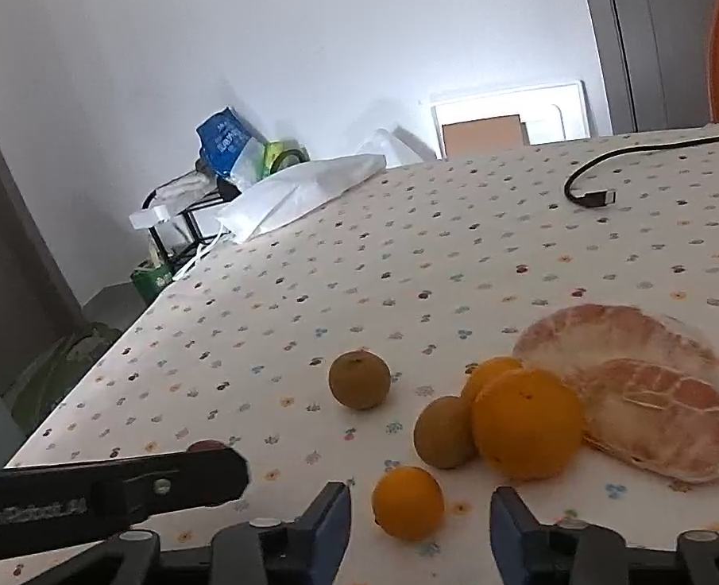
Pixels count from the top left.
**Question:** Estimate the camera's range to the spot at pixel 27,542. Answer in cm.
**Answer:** About 10.4 cm

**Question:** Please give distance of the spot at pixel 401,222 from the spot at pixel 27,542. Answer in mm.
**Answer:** About 371 mm

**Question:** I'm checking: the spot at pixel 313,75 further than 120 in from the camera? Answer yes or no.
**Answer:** No

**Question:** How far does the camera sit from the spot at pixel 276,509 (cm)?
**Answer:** About 22.5 cm

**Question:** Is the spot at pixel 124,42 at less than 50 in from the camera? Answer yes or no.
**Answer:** No

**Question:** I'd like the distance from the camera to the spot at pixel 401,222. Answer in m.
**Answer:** About 0.444 m

